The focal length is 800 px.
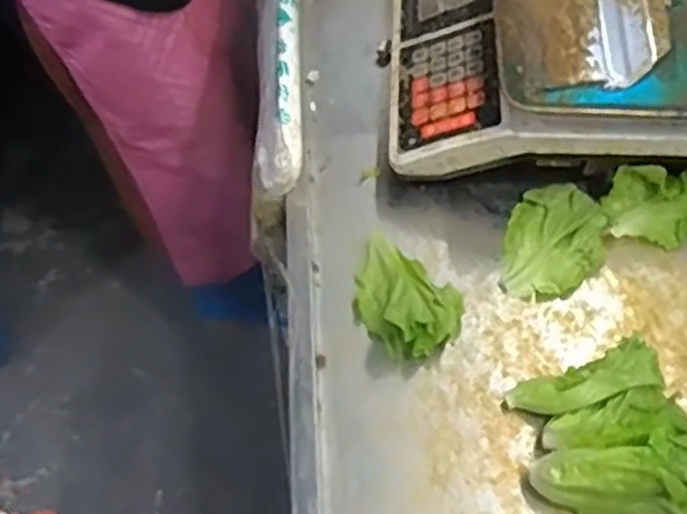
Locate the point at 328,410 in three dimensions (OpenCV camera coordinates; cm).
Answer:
(-0.8, 11.3, 59.4)

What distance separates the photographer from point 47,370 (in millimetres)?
1479

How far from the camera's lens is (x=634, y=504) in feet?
1.663

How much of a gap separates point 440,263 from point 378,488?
0.187m

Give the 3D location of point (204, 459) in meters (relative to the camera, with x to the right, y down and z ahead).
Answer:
(-0.222, 0.337, 1.381)

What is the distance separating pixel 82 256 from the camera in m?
1.587

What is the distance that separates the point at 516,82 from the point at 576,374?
0.231 m

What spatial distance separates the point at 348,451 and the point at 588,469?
0.561ft

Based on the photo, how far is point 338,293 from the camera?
2.111ft

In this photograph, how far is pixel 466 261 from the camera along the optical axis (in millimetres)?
651

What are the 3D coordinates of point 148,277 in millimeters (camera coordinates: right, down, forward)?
(-363, 39, 1613)

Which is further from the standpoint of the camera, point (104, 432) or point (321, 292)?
point (104, 432)

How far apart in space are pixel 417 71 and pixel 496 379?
281 millimetres

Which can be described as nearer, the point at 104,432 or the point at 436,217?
the point at 436,217

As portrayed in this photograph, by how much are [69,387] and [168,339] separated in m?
0.178

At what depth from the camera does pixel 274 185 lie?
2.173ft

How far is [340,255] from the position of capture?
2.165ft

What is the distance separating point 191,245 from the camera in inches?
45.03

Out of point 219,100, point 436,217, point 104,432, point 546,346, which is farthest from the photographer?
point 104,432

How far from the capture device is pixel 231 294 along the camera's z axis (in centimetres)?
149.3

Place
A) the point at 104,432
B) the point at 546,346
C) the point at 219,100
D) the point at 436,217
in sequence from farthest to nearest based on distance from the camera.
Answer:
the point at 104,432, the point at 219,100, the point at 436,217, the point at 546,346

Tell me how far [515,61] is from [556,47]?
1.58 inches

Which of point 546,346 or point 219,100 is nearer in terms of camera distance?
point 546,346
